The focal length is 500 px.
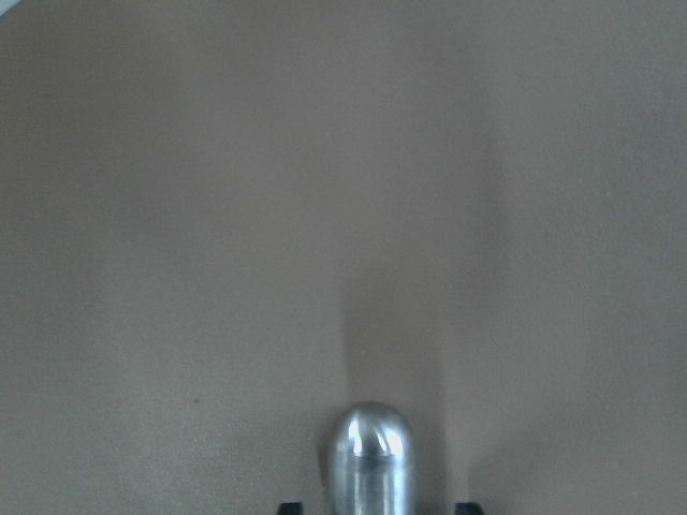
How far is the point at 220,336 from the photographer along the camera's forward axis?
0.509 feet

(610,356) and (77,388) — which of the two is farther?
(77,388)

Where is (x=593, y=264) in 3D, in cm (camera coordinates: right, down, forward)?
(6.8, 0.1, 13.7)

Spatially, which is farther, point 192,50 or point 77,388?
point 77,388

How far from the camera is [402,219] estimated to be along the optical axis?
0.464 feet

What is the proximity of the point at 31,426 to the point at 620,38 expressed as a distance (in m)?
0.215

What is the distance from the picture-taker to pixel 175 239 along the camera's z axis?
15.2 cm

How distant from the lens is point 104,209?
15.3cm

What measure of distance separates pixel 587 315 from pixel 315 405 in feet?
0.275

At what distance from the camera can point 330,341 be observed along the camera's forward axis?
0.494ft

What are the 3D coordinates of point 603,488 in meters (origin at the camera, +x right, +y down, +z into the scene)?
(0.077, 0.068, 0.147)

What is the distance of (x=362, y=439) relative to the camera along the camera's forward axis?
0.144 metres

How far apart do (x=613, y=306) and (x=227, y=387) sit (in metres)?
0.117

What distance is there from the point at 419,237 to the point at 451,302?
2.1cm

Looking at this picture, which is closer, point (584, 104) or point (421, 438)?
point (584, 104)

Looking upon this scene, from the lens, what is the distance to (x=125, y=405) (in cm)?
16.4

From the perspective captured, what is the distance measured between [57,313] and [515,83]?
155mm

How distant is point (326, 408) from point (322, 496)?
1.19 inches

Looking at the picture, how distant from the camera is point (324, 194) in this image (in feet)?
0.469

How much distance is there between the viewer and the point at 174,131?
5.74 inches

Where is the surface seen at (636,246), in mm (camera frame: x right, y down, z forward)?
(79, -4, 134)
